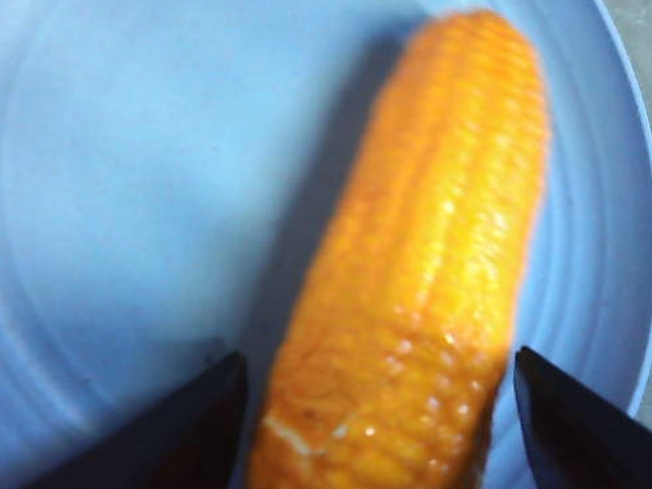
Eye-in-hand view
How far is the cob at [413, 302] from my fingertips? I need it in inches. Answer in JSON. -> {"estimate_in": 0.6}
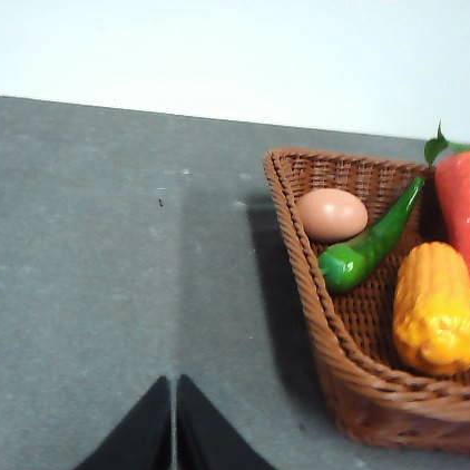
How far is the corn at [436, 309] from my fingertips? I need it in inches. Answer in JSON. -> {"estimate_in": 8.2}
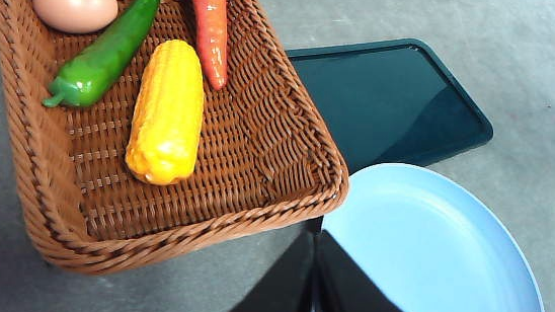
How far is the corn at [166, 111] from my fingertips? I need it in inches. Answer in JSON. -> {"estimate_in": 8.4}
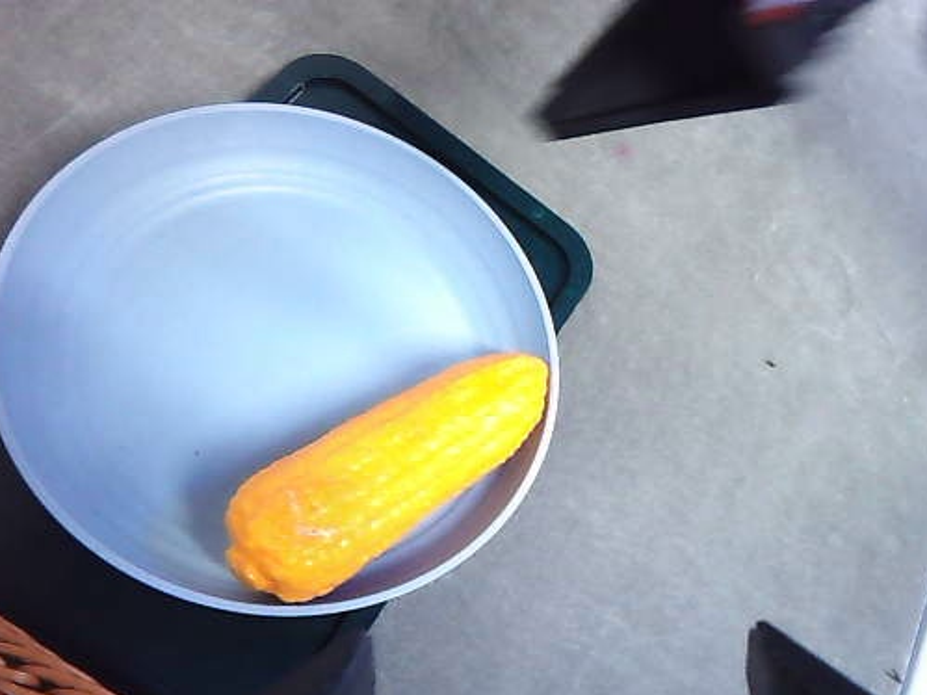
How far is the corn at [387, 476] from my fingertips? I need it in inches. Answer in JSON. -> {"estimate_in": 6.7}
